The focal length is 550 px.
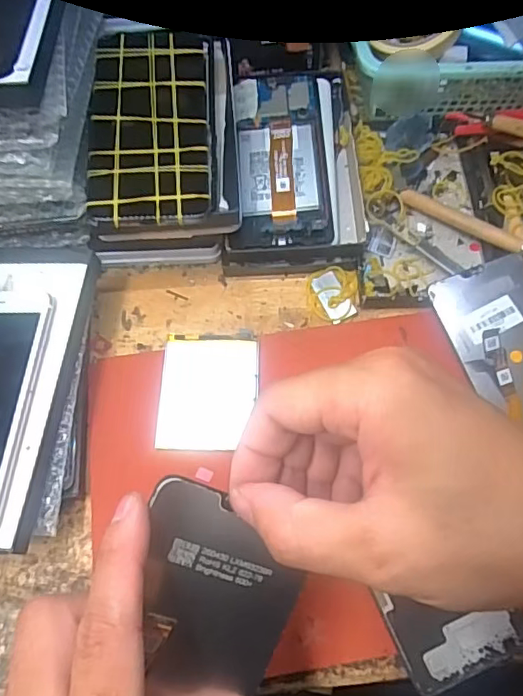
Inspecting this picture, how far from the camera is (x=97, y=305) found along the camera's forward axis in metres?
0.40

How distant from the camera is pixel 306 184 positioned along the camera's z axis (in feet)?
1.30

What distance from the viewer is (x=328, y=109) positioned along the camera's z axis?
0.43 metres

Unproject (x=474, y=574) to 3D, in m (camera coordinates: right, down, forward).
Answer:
(0.062, 0.066, 0.161)

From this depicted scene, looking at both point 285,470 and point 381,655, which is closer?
point 285,470

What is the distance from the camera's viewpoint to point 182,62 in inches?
15.04

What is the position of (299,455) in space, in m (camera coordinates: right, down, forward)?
(0.015, 0.043, 0.222)

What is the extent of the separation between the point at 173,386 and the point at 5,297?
0.410ft

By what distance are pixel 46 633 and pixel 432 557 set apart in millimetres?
130

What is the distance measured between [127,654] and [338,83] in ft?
1.42

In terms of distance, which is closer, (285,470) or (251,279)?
(285,470)

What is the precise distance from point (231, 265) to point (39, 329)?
14.1 centimetres

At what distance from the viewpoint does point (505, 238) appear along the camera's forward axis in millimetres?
386

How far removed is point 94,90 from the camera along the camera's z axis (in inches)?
14.42

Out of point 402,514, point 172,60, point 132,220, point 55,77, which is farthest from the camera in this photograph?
point 172,60

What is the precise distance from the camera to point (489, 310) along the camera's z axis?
0.37 meters

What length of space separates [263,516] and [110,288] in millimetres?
262

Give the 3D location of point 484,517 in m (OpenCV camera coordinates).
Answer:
(0.064, 0.049, 0.159)

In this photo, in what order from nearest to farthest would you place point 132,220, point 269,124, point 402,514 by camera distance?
1. point 402,514
2. point 132,220
3. point 269,124

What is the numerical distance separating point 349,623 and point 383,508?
167 mm

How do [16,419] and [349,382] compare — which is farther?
[16,419]

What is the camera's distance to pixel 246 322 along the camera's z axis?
393mm

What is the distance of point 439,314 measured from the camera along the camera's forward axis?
1.229 ft
